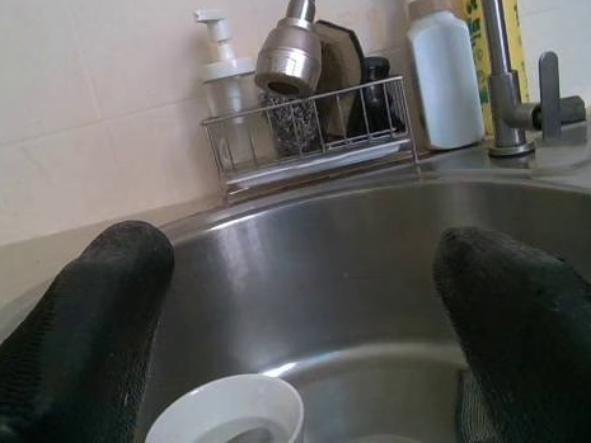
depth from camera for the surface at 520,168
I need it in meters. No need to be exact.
about 0.43 m

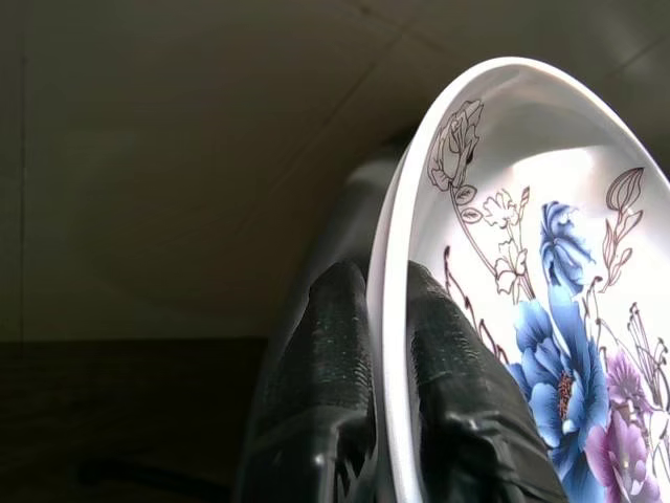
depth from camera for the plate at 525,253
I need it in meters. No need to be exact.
about 0.15 m

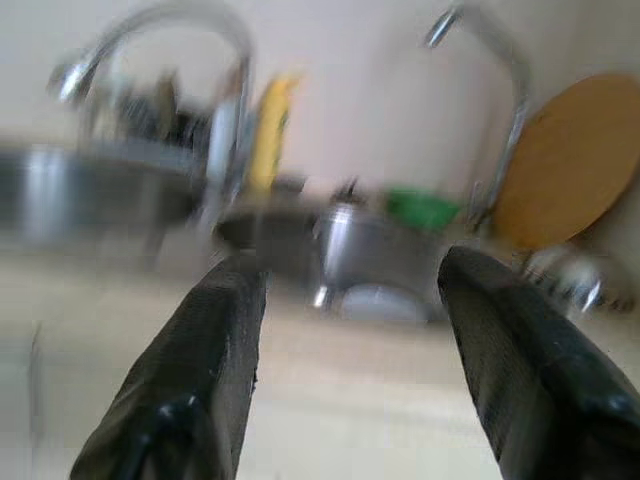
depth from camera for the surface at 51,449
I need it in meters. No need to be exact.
about 0.23 m

